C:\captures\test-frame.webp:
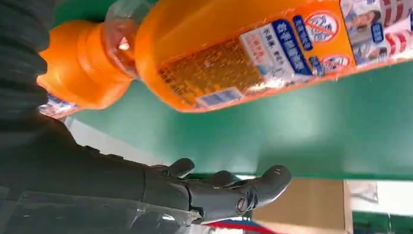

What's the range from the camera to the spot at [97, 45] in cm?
20 cm

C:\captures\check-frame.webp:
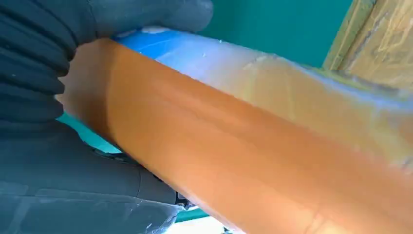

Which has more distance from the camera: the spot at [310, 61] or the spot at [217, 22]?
the spot at [310, 61]

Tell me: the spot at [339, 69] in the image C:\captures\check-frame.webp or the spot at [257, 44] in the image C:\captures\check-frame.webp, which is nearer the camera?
the spot at [257, 44] in the image C:\captures\check-frame.webp

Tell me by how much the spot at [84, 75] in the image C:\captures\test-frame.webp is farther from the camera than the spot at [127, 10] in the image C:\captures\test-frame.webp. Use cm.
3 cm

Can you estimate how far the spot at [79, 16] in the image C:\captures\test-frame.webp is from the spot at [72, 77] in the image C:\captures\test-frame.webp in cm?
5 cm

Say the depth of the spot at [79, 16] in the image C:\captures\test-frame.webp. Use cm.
23 cm

